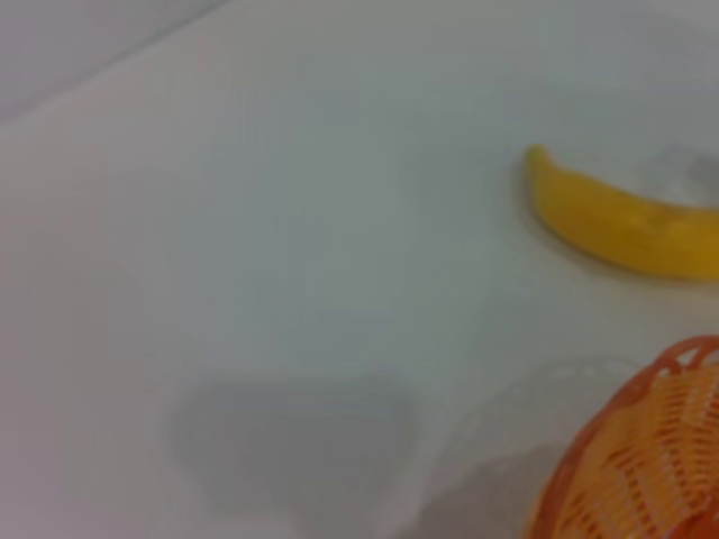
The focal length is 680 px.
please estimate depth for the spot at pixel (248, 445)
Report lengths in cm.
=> 29.8 centimetres
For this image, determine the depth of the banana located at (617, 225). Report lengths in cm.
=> 37.7 centimetres
